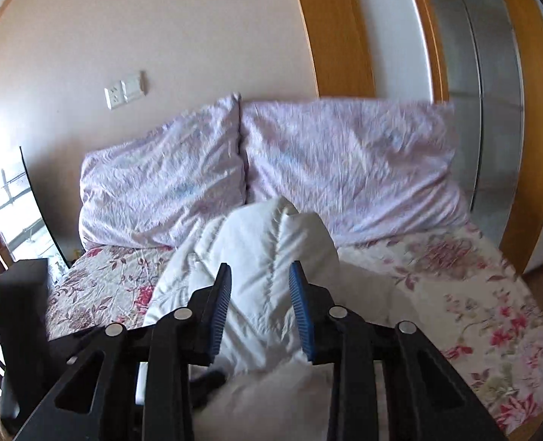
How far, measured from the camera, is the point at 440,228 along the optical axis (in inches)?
17.89

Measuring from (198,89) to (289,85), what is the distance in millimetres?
256

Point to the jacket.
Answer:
(261, 267)

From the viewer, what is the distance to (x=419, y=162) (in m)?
0.455

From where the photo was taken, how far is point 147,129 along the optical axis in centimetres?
63.2

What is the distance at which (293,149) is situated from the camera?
0.490m

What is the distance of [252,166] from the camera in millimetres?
540

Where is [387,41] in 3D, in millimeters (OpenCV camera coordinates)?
(329, -484, 443)

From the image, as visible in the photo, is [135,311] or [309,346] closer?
[309,346]

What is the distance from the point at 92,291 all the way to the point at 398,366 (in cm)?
62.6

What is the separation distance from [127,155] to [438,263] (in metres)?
0.835

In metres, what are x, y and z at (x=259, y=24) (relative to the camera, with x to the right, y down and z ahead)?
(-0.025, -0.525, 0.465)

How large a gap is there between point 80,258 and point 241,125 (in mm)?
661

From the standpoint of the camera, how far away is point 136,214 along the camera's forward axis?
1.887 ft

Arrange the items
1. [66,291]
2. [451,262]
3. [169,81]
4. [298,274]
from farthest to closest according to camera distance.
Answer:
[169,81]
[66,291]
[451,262]
[298,274]

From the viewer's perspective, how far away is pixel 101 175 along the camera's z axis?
1.967 ft

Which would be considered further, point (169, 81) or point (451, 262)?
point (169, 81)

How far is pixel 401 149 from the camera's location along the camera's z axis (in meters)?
0.451
